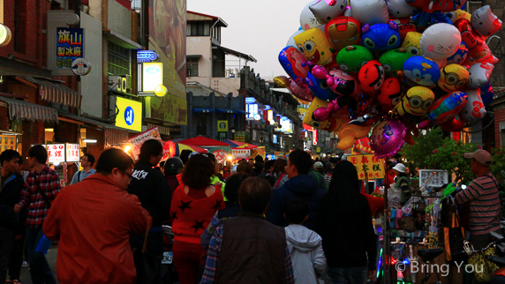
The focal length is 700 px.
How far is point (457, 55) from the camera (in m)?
9.523
